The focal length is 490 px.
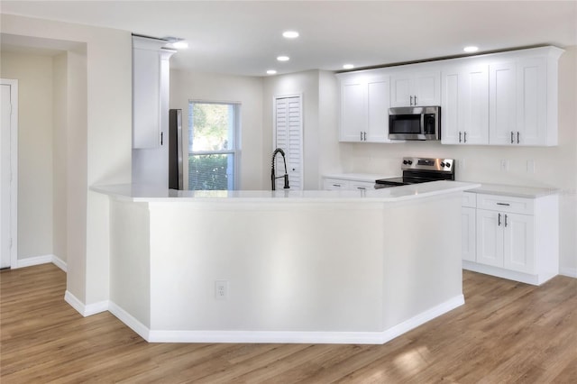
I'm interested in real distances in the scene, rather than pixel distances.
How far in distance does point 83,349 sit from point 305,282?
153cm

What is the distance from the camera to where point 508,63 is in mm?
4887

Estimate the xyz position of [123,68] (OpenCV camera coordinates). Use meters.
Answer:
(-1.34, -1.00, 3.95)

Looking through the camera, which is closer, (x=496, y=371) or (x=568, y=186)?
(x=496, y=371)

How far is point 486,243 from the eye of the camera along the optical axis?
16.1 feet

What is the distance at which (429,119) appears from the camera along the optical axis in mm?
5574

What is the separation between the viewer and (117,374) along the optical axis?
9.38 ft

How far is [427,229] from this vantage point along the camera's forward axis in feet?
12.0

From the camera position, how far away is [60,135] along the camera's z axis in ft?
16.8

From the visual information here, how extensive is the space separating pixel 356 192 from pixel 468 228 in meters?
2.17

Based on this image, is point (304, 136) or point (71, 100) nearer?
point (71, 100)

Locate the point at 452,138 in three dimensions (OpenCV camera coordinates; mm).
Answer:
(1829, -600, 5449)

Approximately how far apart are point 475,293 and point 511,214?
0.89m

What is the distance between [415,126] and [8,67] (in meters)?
4.42

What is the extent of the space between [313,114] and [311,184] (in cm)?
92

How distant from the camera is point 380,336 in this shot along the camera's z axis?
130 inches

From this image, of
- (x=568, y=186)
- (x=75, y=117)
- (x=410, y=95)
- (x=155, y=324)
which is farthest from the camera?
(x=410, y=95)

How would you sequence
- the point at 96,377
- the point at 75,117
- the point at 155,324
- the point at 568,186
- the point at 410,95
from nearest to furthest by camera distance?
the point at 96,377
the point at 155,324
the point at 75,117
the point at 568,186
the point at 410,95

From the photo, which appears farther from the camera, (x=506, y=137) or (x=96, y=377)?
(x=506, y=137)

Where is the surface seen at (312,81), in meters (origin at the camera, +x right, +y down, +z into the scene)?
(0.31, -1.44, 6.36)

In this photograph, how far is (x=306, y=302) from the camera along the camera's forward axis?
3.31 m

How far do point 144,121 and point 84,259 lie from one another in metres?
1.26

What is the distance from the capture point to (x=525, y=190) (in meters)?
4.81
